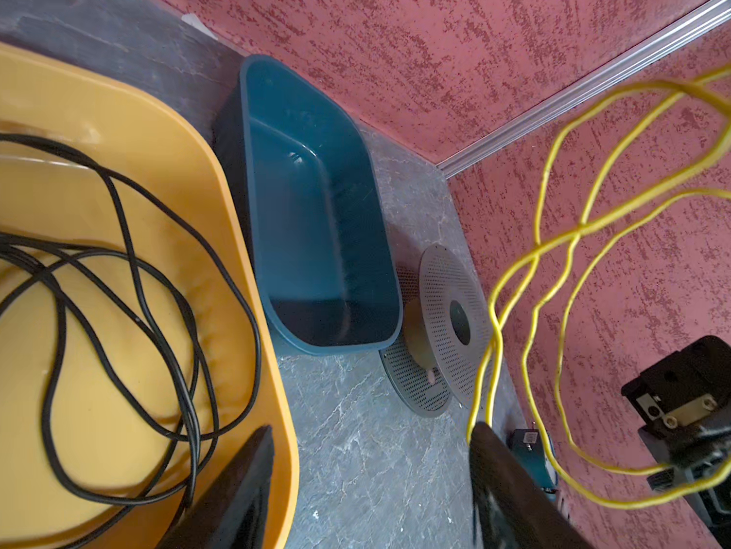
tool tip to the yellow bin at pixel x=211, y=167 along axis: 143 millimetres
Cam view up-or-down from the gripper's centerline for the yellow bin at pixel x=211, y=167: up
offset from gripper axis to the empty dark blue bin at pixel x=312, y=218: left 60 millimetres, then down 41 millimetres
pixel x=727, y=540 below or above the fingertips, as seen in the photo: below
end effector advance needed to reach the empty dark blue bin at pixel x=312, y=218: 278 millimetres
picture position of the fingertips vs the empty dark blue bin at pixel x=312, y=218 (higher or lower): lower
